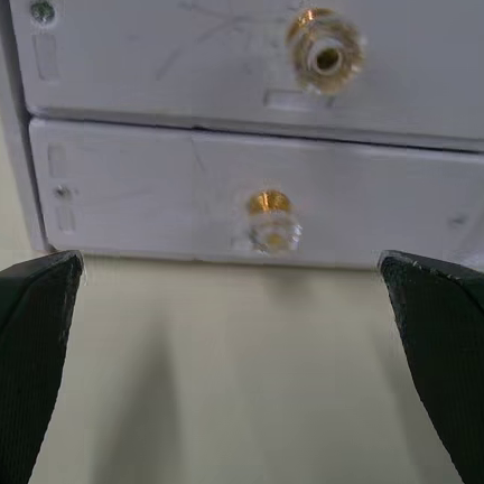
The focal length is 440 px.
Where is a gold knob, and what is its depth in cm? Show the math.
Pixel: (324, 44)
Opposite edges: (315, 8), (337, 92)
Size in pixels = √((337 - 315)² + (92 - 8)²) = 87 px
Physical size ≈ 2.1 cm
Depth = focal length · physical size / size in pixels = 440 · 2.1 / 87 = 10.6 cm
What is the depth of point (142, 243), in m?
0.161
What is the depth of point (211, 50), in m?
0.114
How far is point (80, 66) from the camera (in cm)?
12.0
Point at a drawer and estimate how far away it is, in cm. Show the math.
Pixel: (145, 192)
Opposite edges: (38, 183), (476, 216)
Size in pixels = √((476 - 38)² + (216 - 183)²) = 439 px
Physical size ≈ 14.9 cm
Depth = focal length · physical size / size in pixels = 440 · 14.9 / 439 = 14.9 cm
